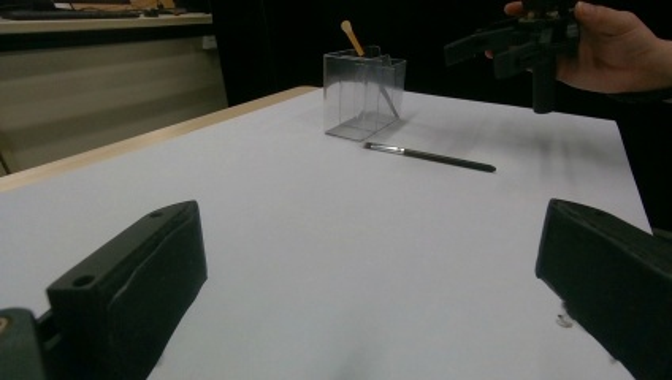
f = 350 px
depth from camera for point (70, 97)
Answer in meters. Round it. 1.28 m.
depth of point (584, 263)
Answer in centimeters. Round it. 8 cm.
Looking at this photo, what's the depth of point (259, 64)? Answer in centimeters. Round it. 140 cm.
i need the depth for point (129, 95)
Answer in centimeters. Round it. 146 cm.
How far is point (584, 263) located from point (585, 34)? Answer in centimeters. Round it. 40 cm.
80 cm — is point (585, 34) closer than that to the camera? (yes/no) Yes.
